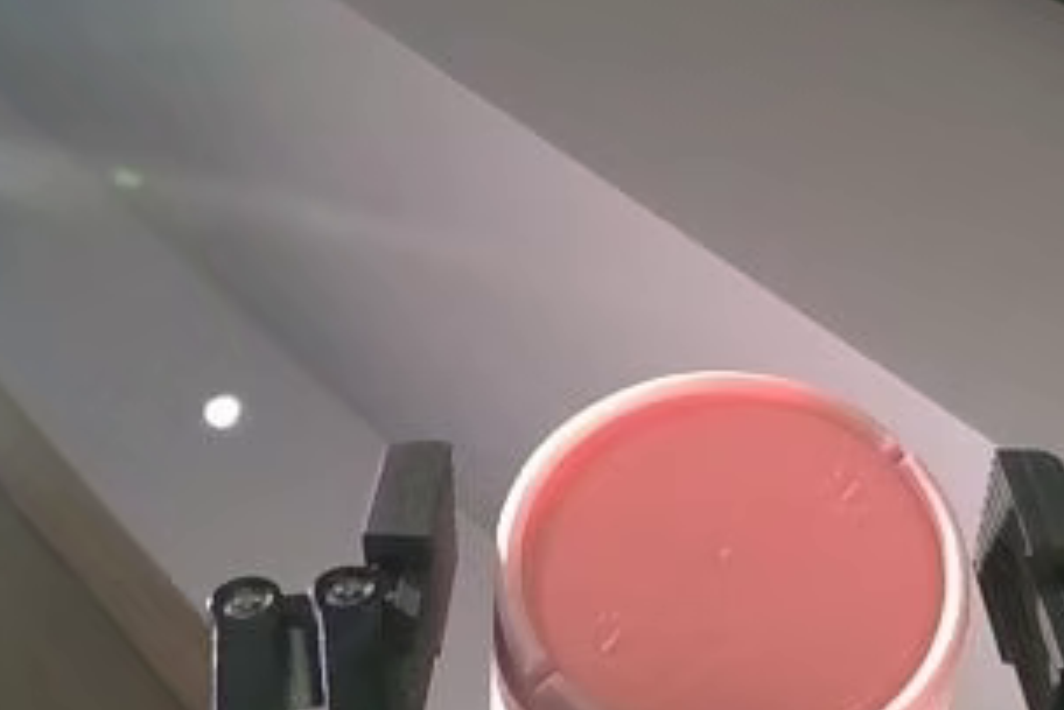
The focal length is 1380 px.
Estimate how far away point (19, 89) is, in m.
1.668
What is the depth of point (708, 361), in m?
0.854
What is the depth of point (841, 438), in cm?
17.3
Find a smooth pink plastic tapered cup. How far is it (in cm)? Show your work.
Position in the image: (733, 582)
Edge pixels: (499, 583), (964, 568)
Size in pixels = √((964 - 499)² + (583 - 568)²) = 465 px
Physical size ≈ 5.4 cm
Depth = focal length × physical size / size in pixels = 1380 × 5.4 / 465 = 16.0 cm
